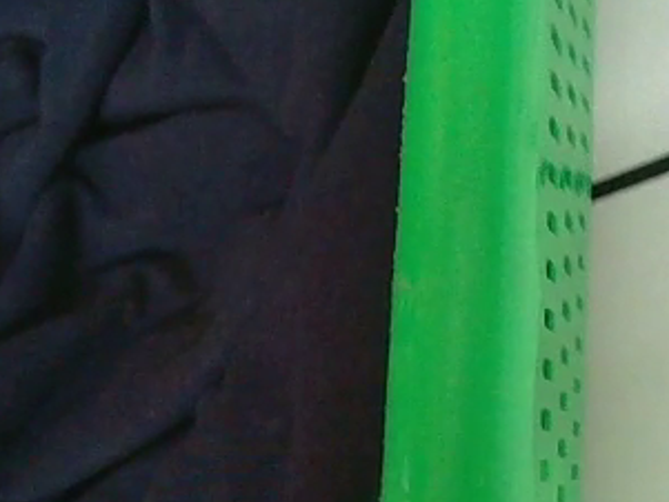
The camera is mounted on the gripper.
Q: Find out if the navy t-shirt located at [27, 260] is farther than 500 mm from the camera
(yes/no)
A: No
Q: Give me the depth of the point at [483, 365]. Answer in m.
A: 0.062 m
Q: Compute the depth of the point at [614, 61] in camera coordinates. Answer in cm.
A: 17.8 cm
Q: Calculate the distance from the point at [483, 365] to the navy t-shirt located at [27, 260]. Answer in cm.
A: 17.4 cm
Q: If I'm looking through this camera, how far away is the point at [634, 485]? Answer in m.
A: 0.154 m
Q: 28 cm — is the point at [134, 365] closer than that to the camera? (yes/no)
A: Yes
